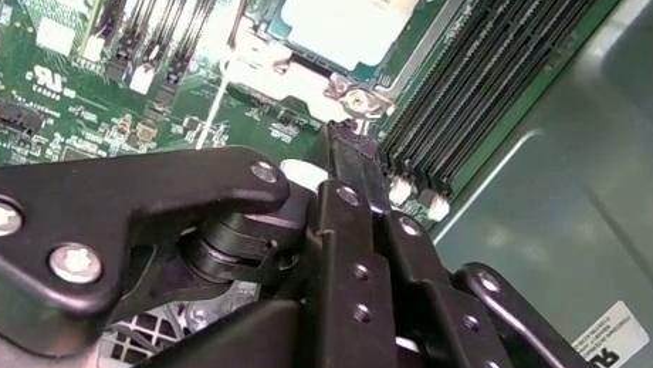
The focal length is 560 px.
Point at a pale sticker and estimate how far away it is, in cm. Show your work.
Position in the image: (616, 337)
Edges: (596, 322), (629, 358)
Span in the image = √((629 - 596)² + (358 - 322)²) = 49 px
True span ≈ 1.4 cm
Depth = focal length × true span / span in the image = 560 × 1.4 / 49 = 16.0 cm
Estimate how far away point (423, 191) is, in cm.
23.9
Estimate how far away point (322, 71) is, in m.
0.222
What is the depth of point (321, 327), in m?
0.079
